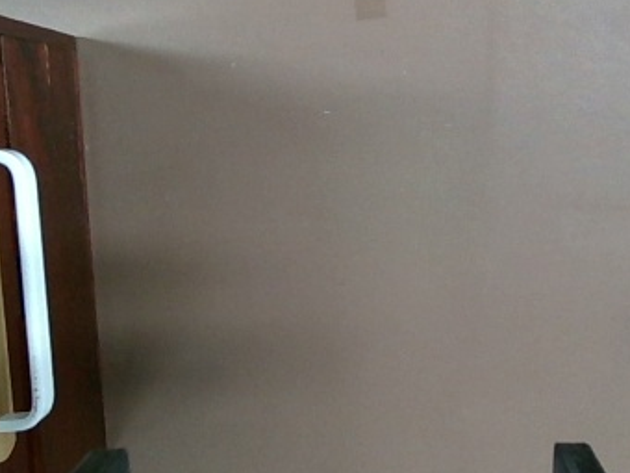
### how far is the handle @ (30, 295) in front of gripper along the direction its pointing
(in metres) No need to be exact. Answer in JSON.
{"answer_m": 0.27}

### Side offset from my fingertips to the handle @ (30, 295) (metres)? No need to be exact. Answer in JSON. Use signs: + is right.
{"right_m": -0.21}

